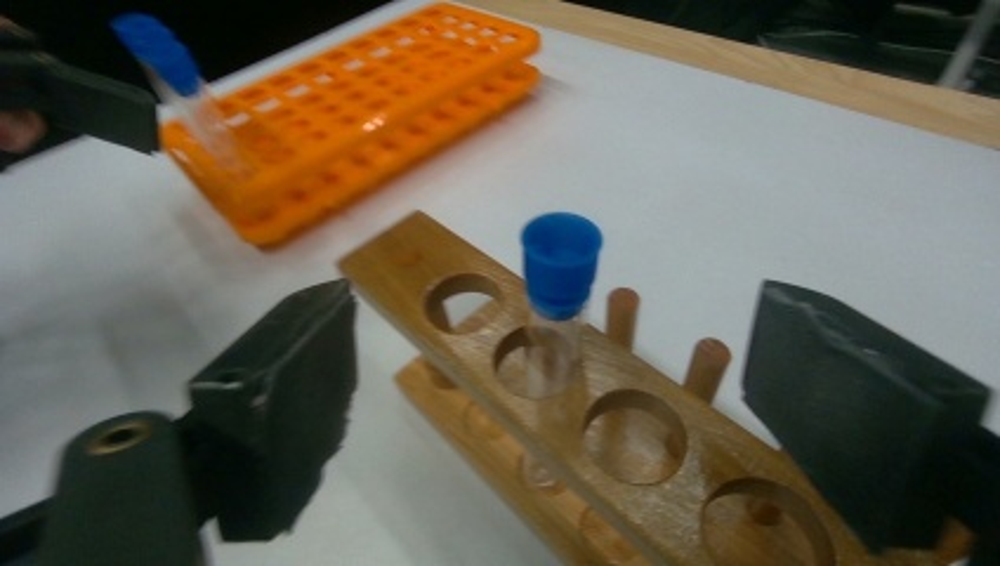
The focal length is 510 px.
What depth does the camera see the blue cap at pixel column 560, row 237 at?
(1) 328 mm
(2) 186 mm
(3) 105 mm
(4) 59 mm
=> (3)
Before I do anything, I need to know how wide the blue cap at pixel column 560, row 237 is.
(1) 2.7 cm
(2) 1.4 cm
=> (2)
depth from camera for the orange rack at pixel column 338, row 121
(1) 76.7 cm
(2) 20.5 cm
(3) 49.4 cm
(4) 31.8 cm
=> (4)
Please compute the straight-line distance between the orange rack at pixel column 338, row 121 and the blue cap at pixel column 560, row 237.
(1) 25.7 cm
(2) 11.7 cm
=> (1)
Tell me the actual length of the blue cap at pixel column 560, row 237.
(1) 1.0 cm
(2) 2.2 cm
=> (2)
